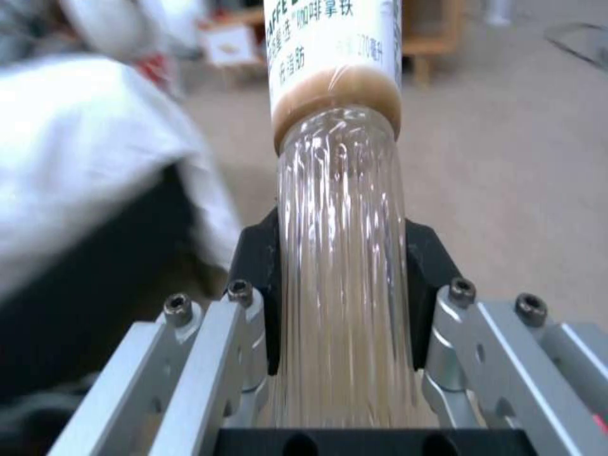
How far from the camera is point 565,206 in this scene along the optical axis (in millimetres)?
825

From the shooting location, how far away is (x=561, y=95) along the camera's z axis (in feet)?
3.95

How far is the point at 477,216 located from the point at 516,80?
82.0cm

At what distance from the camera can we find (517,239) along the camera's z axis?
30.95 inches

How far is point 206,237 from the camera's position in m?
0.84

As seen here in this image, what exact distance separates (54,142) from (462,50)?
1924 millimetres

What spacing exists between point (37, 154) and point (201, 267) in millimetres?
461

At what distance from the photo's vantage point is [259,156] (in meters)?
1.46

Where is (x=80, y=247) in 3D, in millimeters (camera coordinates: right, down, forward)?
(-454, 29, 624)

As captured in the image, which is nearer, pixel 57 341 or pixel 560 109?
pixel 57 341

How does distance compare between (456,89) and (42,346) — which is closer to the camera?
(42,346)

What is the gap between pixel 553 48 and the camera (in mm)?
1494

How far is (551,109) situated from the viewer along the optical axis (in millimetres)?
1152

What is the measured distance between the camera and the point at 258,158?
1.44m

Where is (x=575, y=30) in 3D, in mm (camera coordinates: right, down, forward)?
(1380, -757, 1571)

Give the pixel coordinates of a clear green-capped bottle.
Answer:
(341, 254)

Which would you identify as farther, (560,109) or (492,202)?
(560,109)

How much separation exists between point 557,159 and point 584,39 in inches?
36.40
